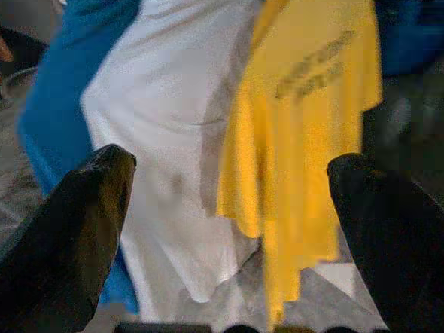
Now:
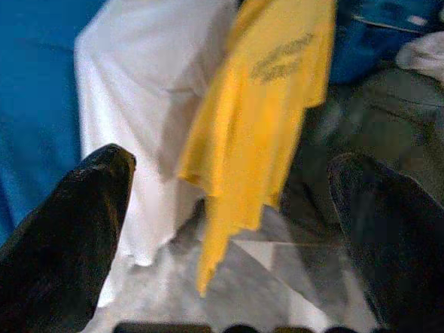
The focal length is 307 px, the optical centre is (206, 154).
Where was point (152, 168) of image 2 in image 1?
[194, 205]
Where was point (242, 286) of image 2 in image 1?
[324, 318]
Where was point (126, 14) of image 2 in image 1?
[135, 64]
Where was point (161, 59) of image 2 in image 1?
[181, 97]
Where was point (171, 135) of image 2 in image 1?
[208, 169]
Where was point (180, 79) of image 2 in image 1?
[207, 111]
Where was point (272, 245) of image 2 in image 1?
[353, 266]
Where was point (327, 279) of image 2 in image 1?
hidden
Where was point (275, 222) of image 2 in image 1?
hidden
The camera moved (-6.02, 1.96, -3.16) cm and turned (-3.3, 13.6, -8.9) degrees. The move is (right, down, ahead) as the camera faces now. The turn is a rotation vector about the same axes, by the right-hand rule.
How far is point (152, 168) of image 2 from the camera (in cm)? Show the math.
Same point in image 1: (194, 205)
Lens distortion: small
Corrected for the turn = (194, 205) rotated by (3.3, -13.6, 8.9) degrees = (113, 180)
Parallax in x = 113 − 152 = -39 px
Pixels from centre = 113 − 206 = -93 px
Depth = (focal length × move right − pixels from centre × move ahead) / parallax = (307 × (-6.02) − (-93) × (-3.16)) / (-39) = (-1848.14 − 293.88) / (-39) = -2142.02 / (-39) = 54.9 cm
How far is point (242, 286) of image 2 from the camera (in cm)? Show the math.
Same point in image 1: (324, 318)
Lens distortion: small
Corrected for the turn = (324, 318) rotated by (3.3, -13.6, 8.9) degrees = (221, 298)
Parallax in x = 221 − 242 = -21 px
Pixels from centre = 221 − 206 = 15 px
Depth = (focal length × move right − pixels from centre × move ahead) / parallax = (307 × (-6.02) − 15 × (-3.16)) / (-21) = (-1848.14 − (-47.4)) / (-21) = -1800.74 / (-21) = 85.7 cm
